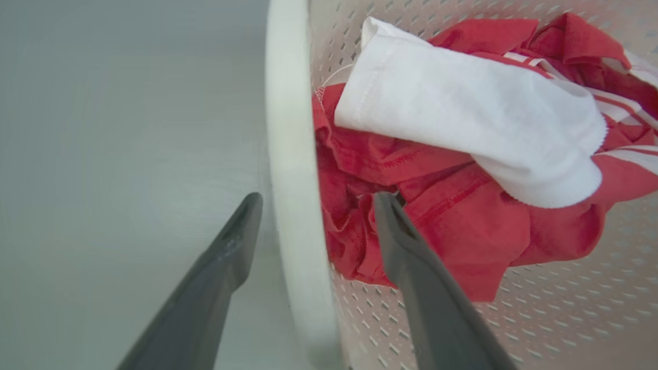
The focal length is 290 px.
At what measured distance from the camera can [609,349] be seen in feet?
0.49

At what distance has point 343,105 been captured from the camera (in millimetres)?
147

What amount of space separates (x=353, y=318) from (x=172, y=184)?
0.542 ft

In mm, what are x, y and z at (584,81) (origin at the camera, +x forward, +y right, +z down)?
(213, 191, -77)

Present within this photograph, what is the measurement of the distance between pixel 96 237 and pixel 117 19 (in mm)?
168

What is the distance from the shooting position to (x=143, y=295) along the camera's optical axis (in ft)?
0.68

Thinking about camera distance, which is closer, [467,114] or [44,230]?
[467,114]

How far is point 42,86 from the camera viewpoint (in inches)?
7.71

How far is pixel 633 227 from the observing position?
0.21m

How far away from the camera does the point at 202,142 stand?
22.2 cm

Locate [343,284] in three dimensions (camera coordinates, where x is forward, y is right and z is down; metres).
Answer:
(0.189, 0.009, 0.067)

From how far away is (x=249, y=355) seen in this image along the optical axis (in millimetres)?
217

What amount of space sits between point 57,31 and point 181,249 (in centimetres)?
19.0

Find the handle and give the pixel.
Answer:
(289,145)

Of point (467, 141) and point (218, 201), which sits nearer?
point (467, 141)

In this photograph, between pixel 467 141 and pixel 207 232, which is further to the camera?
pixel 207 232

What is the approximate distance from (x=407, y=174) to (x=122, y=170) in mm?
207

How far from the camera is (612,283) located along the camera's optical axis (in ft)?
0.64
